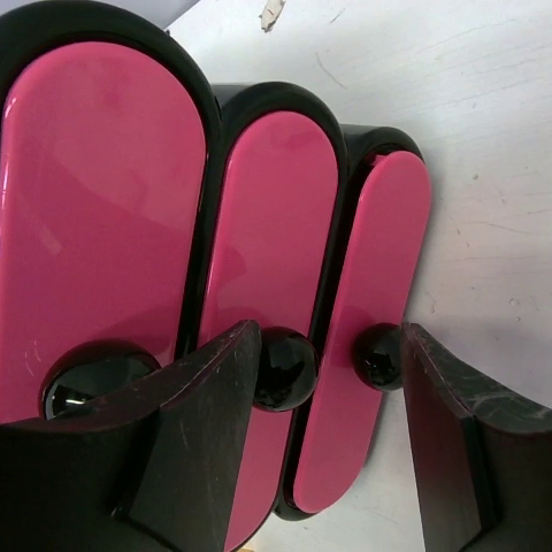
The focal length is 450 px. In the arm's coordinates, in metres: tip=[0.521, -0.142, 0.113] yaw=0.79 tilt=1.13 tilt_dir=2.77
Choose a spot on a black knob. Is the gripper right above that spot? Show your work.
Black knob: pixel (377, 359)
Where the gripper would land: (457, 328)
Gap right in the picture ≈ -0.018 m
Gap up in the picture ≈ -0.013 m
Picture right, in the arm's axes = (cos(yaw), sin(yaw)) = (cos(0.79), sin(0.79)) = (0.704, 0.710)
Picture up, in the arm's axes = (-sin(yaw), cos(yaw)) = (-0.710, 0.704)
Move = gap right · picture right + gap up · picture up = -0.018 · (0.704, 0.710) + (-0.013) · (-0.710, 0.704) = (-0.003, -0.022) m
Goal = tip + move = (0.521, -0.142) + (-0.003, -0.022) = (0.518, -0.164) m
Distance to move = √((-0.003)² + (-0.022)²) = 0.022 m
Lined up (within 0.02 m)? 0.022 ≥ 0.02, so no
